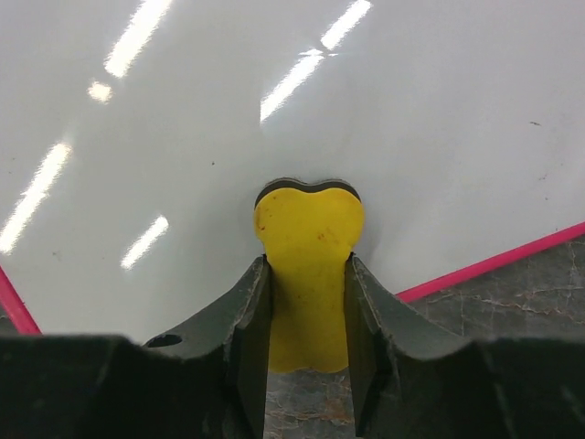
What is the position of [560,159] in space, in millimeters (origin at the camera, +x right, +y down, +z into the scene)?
(117, -26, 164)

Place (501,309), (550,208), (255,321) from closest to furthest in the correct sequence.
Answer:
(255,321) < (550,208) < (501,309)

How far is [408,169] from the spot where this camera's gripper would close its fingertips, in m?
0.054

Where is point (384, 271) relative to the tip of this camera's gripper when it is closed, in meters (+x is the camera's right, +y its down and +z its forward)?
(0.033, 0.005, 0.018)

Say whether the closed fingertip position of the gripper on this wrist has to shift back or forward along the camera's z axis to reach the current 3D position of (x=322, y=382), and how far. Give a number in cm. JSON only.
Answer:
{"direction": "forward", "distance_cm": 3.5}

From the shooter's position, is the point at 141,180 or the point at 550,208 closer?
the point at 141,180

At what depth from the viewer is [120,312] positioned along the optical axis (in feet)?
0.497

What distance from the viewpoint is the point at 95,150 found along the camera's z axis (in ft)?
0.441

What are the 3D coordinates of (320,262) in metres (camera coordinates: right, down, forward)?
(0.010, 0.015, 0.137)

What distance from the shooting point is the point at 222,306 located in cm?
9.6

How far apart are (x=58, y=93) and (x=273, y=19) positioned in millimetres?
73

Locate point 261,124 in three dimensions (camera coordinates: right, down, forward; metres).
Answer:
(-0.011, -0.034, 0.142)

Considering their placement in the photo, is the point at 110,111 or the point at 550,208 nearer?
the point at 110,111

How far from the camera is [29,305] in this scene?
14.4cm

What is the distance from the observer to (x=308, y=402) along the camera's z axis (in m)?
0.182

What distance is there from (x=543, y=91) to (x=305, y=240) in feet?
0.380

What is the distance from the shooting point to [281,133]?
0.144m

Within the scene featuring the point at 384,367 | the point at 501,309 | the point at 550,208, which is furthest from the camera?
the point at 501,309

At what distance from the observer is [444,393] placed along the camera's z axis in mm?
44

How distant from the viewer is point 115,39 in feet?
0.417

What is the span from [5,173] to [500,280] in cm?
21.6

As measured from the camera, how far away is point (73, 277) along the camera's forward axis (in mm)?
144

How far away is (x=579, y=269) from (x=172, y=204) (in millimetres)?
204

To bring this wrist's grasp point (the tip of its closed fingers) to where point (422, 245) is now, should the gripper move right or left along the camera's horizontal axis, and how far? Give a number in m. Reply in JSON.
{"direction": "right", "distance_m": 0.049}

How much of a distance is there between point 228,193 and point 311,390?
102mm

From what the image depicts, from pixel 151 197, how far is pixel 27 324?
6.3 centimetres

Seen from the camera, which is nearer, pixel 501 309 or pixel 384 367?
pixel 384 367
